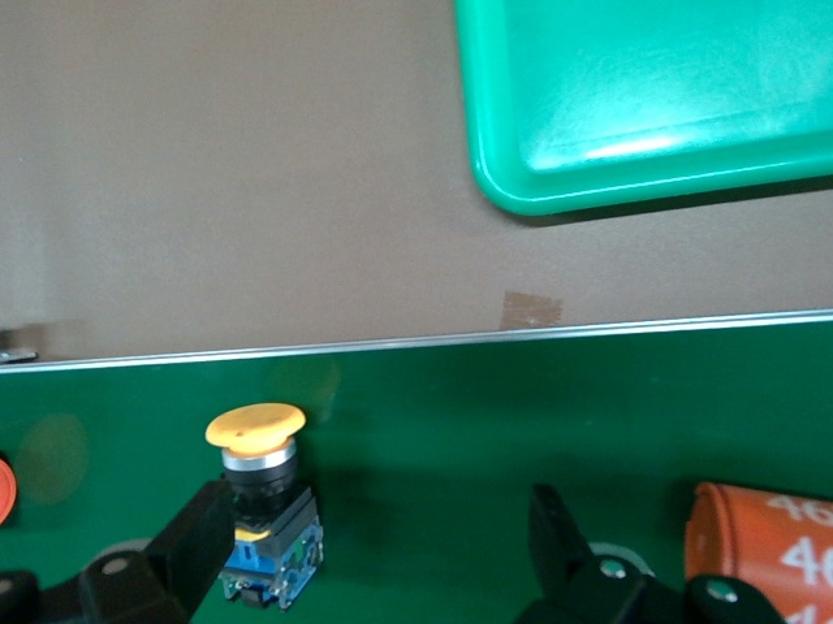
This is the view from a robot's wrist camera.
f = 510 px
Question: Depth from the camera, the orange cylinder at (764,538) as reference: is the green tray at (603,103) farther or closer?
Answer: Farther.

Question: Horizontally in the frame, is the hand to the right or left of the yellow button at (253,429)?
Answer: Right.

Question: Which way along the image's horizontal axis does the green tray at (603,103) need to go to meet the orange cylinder? Reply with left or right.
Answer: Right.

Question: Measured from the orange cylinder, is the yellow button up or down in the camera frame?
Answer: Up.

Question: can you tell me if the yellow button is down or up from the green tray at (603,103) in the picture?
Answer: Down.

Question: Does a forward translation of 0.06 m carry the gripper's fingertips past the point level with the yellow button?
Answer: Yes.

